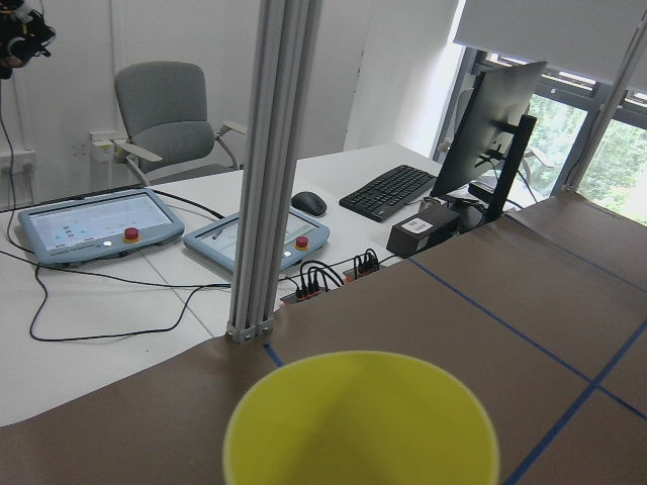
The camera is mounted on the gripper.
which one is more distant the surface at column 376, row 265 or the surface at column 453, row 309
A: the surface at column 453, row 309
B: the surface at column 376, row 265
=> B
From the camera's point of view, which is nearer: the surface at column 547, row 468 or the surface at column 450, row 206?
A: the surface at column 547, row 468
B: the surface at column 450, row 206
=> A
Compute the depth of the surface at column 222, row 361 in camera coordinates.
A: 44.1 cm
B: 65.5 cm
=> B
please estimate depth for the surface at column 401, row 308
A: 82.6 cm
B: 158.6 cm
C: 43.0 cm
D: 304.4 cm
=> A
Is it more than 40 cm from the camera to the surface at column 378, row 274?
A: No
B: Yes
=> B
